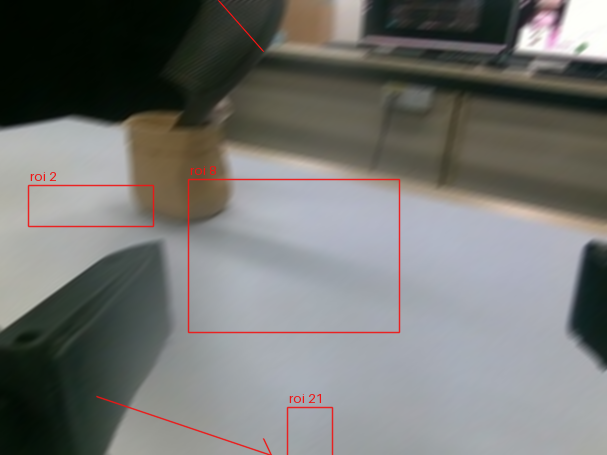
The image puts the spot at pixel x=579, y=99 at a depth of 118.9 cm.
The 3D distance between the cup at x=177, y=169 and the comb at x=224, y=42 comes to 10.4 cm.
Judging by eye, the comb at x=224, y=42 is 29.5 cm from the camera.
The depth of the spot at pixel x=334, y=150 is 165.6 cm.
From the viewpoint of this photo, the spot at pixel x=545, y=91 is 122.2 cm away.
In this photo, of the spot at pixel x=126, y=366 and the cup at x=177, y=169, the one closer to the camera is the spot at pixel x=126, y=366.
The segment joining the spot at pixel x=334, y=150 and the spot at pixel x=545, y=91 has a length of 76.6 cm.
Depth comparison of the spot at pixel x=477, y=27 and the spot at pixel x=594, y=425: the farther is the spot at pixel x=477, y=27.
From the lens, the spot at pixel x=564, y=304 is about 26.5 cm away.
